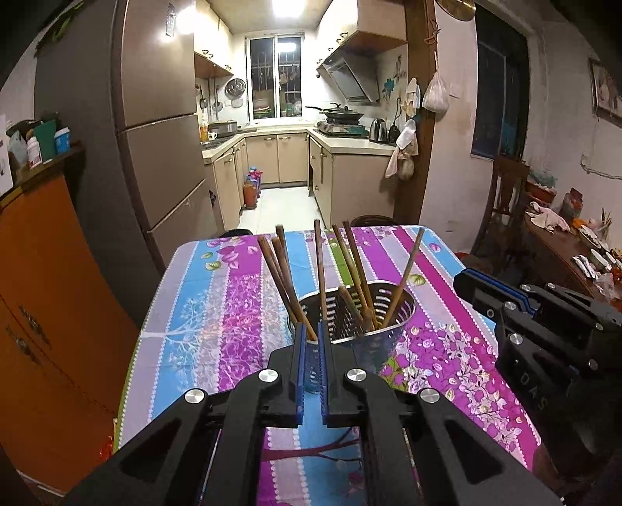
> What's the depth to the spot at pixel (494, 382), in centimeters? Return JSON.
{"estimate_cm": 29.3}
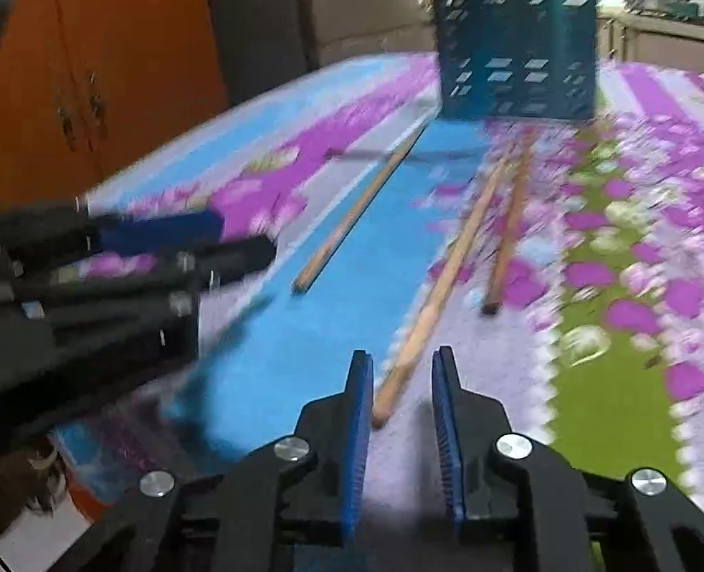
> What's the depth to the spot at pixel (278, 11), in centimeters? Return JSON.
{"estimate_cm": 91.3}
